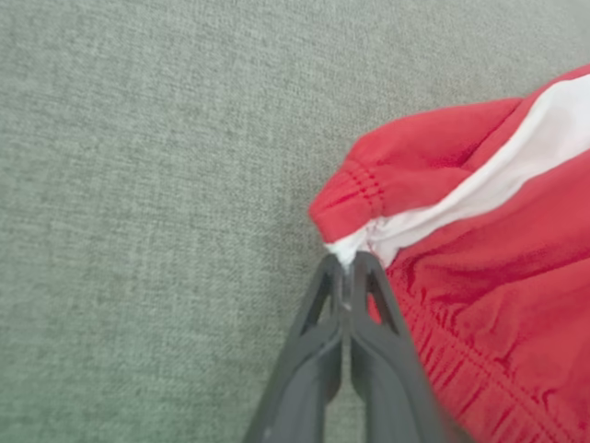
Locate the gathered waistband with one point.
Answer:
[488,418]

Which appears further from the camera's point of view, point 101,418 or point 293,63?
point 293,63

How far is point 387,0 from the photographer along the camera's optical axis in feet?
0.659

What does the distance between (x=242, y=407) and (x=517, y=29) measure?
0.807 feet

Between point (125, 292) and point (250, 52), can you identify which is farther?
point (250, 52)

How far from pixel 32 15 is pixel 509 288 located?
6.25 inches

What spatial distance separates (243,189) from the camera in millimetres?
128

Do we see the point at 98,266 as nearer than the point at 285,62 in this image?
Yes

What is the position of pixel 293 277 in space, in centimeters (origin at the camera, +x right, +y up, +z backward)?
(0.0, -1.5, -12.2)

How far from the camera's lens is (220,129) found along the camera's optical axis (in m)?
0.134

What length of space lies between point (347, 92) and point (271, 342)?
93 millimetres

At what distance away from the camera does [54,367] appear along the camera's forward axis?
95mm

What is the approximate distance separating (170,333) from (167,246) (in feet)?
0.071

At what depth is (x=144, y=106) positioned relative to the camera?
0.423ft

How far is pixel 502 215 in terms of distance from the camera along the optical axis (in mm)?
148

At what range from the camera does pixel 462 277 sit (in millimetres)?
134

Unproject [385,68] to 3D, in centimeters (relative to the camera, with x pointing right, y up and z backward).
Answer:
(3.5, 5.9, -17.5)

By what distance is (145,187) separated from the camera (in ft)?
0.389
